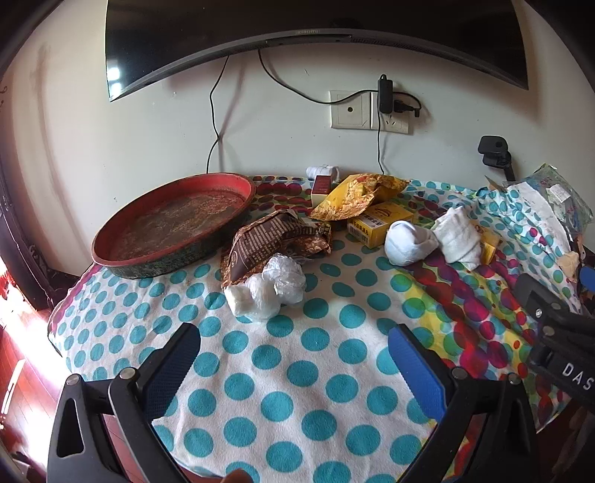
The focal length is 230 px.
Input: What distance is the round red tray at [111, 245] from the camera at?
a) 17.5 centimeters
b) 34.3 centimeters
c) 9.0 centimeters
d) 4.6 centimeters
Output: b)
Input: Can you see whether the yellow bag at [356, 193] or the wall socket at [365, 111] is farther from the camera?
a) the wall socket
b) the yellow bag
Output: a)
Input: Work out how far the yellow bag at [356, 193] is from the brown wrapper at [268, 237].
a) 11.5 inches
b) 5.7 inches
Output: b)
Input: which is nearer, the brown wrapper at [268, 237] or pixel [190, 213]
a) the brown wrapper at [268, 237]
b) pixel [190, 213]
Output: a)
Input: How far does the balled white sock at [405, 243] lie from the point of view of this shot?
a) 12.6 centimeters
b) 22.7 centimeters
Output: b)
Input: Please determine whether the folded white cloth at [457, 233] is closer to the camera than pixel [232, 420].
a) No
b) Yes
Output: a)
